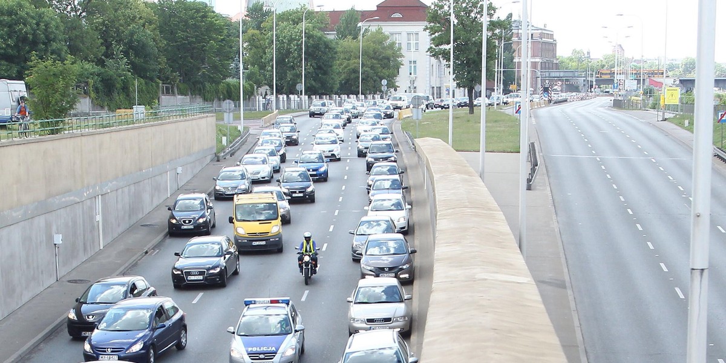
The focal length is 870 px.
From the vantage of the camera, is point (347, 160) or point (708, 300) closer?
point (708, 300)

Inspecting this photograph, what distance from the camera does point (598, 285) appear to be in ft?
84.3

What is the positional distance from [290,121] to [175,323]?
2093 inches

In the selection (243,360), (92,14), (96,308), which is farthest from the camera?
(92,14)

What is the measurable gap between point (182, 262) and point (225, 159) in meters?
31.3

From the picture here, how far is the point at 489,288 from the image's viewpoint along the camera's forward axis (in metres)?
14.4

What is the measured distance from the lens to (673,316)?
2248cm

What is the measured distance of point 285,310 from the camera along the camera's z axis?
19.0 meters

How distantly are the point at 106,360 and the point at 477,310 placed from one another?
714cm

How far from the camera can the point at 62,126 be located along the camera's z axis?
3112 cm

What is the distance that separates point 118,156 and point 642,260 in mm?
20949

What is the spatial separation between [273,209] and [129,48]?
2022 inches

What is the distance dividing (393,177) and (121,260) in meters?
13.3

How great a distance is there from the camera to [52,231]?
27656mm

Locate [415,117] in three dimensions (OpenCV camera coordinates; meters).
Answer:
(3.22, -3.97, 53.31)

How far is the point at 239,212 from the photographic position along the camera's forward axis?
31.2 metres

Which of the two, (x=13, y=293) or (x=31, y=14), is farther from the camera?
(x=31, y=14)

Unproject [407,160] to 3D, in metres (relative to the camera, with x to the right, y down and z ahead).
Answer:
(2.74, -1.29, 53.28)

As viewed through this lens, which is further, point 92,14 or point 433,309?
point 92,14

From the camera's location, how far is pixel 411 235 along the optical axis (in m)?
32.8

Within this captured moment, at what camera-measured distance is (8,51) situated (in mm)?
56469

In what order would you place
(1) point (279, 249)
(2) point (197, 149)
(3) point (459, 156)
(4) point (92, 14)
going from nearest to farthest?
(1) point (279, 249), (3) point (459, 156), (2) point (197, 149), (4) point (92, 14)

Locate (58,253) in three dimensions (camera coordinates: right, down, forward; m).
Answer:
(-9.84, 2.32, 27.95)
